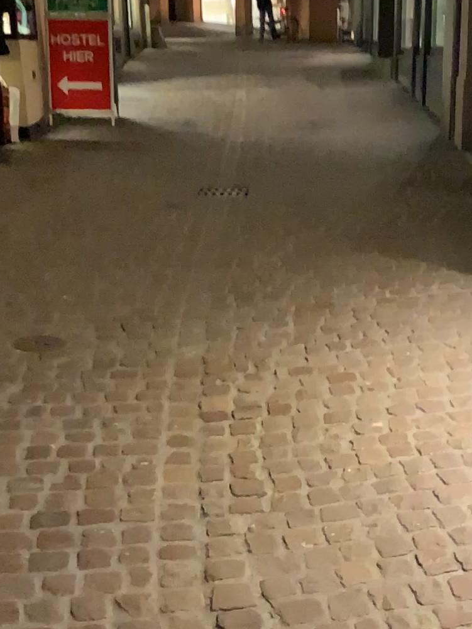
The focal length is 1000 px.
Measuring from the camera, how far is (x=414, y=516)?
2.55 meters

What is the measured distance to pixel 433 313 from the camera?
4.11 meters

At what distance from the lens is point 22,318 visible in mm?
4225

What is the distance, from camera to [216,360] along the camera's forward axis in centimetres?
373

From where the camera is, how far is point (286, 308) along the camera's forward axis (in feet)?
14.1

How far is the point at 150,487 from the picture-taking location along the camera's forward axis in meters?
2.78

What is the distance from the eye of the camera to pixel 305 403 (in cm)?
331

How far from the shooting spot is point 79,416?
10.6ft

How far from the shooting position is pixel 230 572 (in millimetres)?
2368

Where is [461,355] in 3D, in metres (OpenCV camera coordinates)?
(0.83, 0.15, 3.62)
